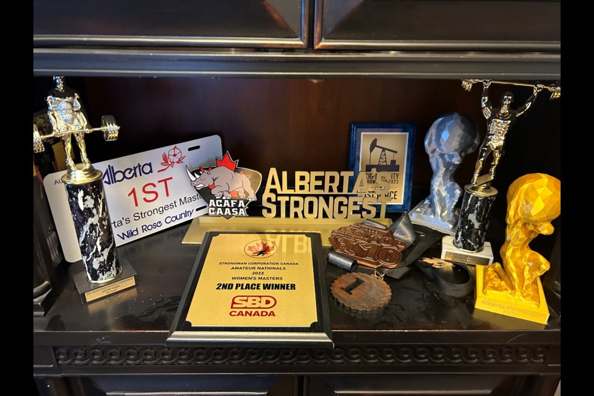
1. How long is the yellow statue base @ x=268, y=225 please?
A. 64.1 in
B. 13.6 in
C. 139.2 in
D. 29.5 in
B. 13.6 in
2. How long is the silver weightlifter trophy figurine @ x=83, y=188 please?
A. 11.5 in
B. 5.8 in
A. 11.5 in
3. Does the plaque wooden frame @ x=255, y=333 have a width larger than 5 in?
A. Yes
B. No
A. Yes
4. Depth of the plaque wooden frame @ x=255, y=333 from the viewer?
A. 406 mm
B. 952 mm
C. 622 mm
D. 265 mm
C. 622 mm
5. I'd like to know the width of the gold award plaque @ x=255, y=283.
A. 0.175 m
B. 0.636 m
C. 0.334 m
A. 0.175 m
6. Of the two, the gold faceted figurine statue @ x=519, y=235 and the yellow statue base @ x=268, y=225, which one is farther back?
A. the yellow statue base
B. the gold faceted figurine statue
A. the yellow statue base
